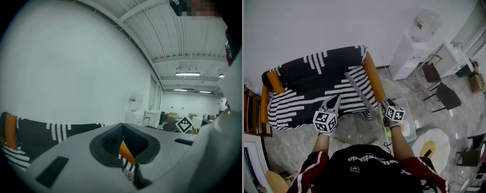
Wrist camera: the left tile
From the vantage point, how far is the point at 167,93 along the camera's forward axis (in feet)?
15.09

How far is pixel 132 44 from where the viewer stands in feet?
4.30

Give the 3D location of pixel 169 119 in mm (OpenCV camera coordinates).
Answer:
(3039, 1506, 2917)

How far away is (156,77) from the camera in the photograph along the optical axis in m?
2.93

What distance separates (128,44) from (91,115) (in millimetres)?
1788

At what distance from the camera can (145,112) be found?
1976 mm

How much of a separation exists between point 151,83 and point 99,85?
9.827 ft

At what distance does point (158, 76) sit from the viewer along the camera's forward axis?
9.306 ft

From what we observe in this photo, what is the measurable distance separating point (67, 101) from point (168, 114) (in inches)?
187.96

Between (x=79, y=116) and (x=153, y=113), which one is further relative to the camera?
(x=153, y=113)

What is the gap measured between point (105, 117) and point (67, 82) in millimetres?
738

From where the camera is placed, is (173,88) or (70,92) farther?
(173,88)

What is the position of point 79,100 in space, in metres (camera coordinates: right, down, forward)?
(-0.517, 0.050, 0.633)

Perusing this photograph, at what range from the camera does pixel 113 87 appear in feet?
3.25

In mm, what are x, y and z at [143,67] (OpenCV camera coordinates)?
(750, -956, 1758)

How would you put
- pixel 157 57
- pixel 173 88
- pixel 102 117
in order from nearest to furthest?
pixel 102 117
pixel 157 57
pixel 173 88

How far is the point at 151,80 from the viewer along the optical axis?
2814mm

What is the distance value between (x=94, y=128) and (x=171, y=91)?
612.2 cm

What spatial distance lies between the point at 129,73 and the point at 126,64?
212 mm

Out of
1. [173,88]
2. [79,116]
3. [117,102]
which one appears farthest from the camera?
[173,88]

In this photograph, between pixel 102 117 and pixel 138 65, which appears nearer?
pixel 102 117

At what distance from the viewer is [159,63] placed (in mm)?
1799

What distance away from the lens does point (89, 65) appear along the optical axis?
67.6 centimetres
